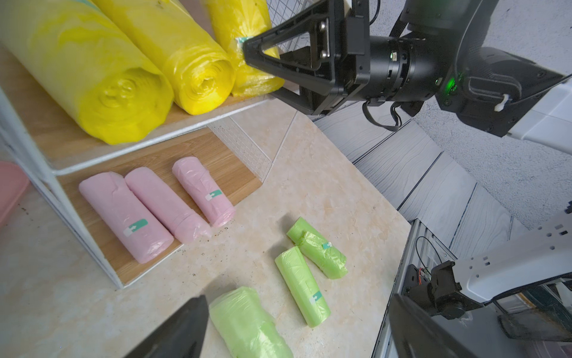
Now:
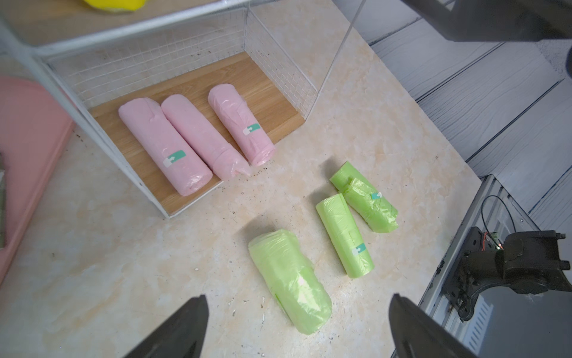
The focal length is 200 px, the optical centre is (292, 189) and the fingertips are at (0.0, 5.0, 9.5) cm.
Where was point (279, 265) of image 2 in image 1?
[240, 324]
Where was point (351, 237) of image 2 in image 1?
[308, 287]
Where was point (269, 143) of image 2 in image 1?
[230, 207]
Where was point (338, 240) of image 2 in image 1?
[297, 290]
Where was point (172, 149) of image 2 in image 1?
[134, 218]
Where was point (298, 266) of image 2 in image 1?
[259, 322]
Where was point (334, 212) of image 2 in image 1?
[291, 264]
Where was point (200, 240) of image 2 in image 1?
[156, 308]
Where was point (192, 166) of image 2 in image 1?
[154, 233]
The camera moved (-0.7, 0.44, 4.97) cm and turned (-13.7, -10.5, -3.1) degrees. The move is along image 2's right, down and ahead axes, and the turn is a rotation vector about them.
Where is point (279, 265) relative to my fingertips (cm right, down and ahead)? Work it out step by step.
Same point in image 1: (240, 324)
Lens distortion: small
Corrected for the turn = (240, 324) rotated by (13.7, 10.5, 3.1) degrees = (277, 259)
Disparity in y = 259 - 265 = -6 px, too small to triangulate
Depth by eye ≈ 25.9 cm
Right of the camera ≈ -1.7 cm
Down from the camera ≈ 9.2 cm
From the fingertips = (right, down, depth) - fingertips = (-1.7, 9.2, 25.9) - (0.0, 5.0, 9.5) = (-1.7, 4.2, 16.4) cm
Between the fingers? no
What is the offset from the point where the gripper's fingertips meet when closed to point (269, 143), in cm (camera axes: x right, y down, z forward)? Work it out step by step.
Same point in image 1: (230, 207)
Lens distortion: small, but non-square pixels can throw off triangulation
Depth by eye ≈ 31.6 cm
Right of the camera ≈ -3.6 cm
Down from the camera ≈ -6.7 cm
From the fingertips = (right, down, depth) - fingertips = (-3.6, -6.7, 31.6) - (0.0, 5.0, 9.5) = (-3.6, -11.7, 22.1) cm
Between the fingers? no
